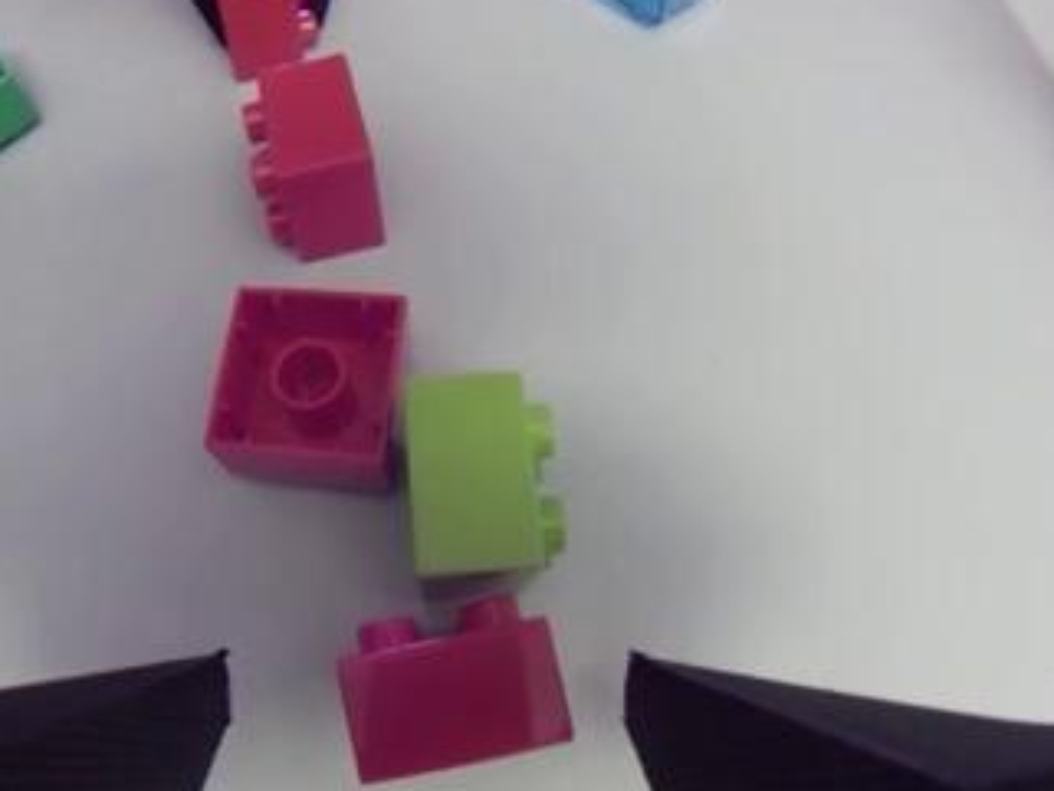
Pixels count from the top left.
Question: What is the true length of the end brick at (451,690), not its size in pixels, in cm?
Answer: 3.2

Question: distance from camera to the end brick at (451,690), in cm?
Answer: 10.5

